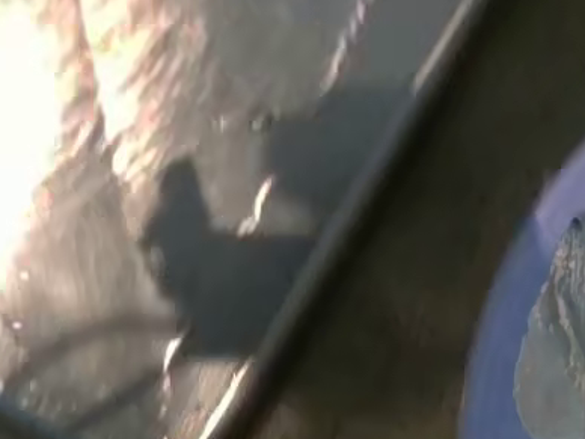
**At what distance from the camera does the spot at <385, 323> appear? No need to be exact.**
39 cm.

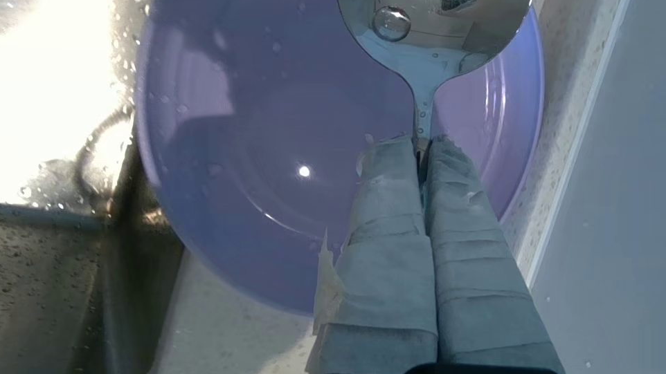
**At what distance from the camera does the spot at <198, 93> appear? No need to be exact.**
19 cm.

